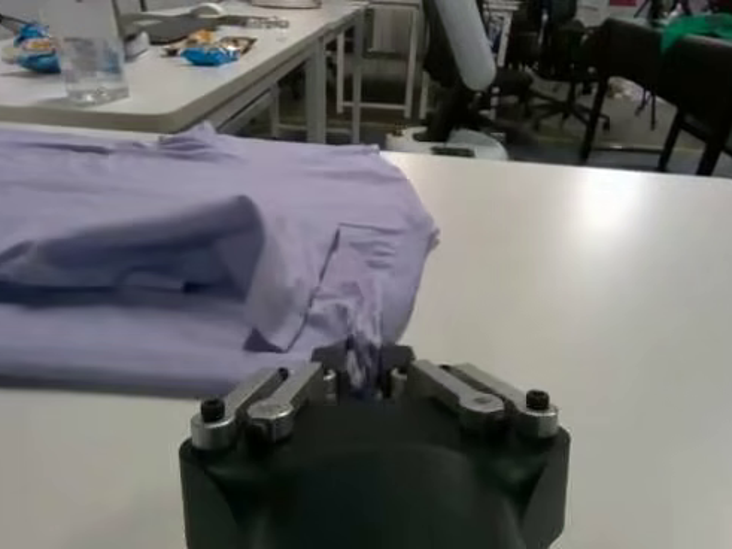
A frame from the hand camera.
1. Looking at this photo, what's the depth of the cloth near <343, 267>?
Seen from the camera, the cloth near <343, 267> lies at a depth of 11.4in.
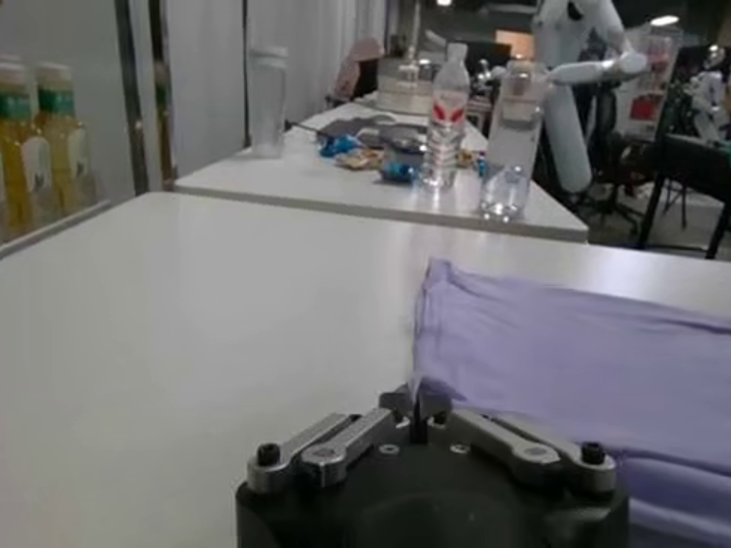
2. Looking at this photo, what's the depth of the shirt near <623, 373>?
Seen from the camera, the shirt near <623, 373> lies at a depth of 13.4in.
